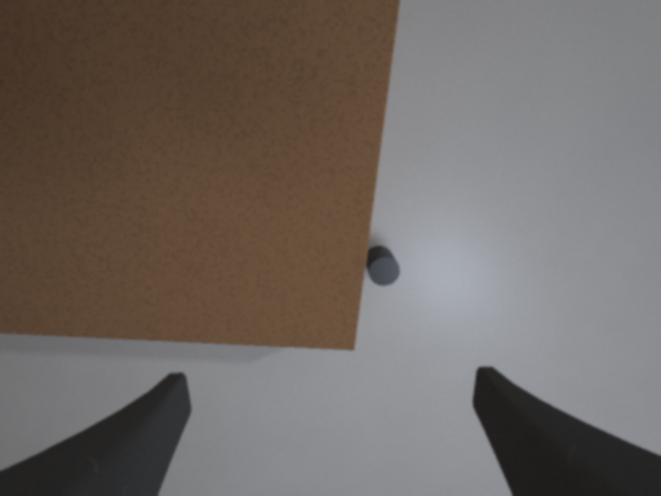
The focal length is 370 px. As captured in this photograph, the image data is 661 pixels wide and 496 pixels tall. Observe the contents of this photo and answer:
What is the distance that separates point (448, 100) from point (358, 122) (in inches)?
2.28

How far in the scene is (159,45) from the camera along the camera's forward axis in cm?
14.4

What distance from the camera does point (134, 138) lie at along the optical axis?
0.154 metres

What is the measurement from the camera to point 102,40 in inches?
5.60

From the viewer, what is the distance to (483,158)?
0.195 meters

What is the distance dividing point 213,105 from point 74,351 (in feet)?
0.572

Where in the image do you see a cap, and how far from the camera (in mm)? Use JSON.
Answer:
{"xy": [382, 266], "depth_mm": 193}

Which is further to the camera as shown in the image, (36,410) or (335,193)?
(36,410)

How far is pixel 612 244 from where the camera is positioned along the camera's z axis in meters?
0.215

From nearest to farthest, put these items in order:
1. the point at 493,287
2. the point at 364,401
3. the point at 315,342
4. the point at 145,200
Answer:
the point at 145,200
the point at 315,342
the point at 493,287
the point at 364,401

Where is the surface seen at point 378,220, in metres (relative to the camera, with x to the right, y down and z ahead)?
(0.026, -0.015, 0.203)

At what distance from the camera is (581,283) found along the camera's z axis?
0.222m

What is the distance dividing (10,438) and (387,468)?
251 millimetres

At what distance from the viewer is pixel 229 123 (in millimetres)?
154

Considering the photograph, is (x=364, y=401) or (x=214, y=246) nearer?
(x=214, y=246)

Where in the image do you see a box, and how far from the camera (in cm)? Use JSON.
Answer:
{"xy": [190, 167], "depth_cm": 15.9}

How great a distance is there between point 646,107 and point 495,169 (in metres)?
0.080

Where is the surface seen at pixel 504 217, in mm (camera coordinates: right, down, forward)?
(96, -17, 206)

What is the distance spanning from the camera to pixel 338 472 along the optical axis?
264 millimetres
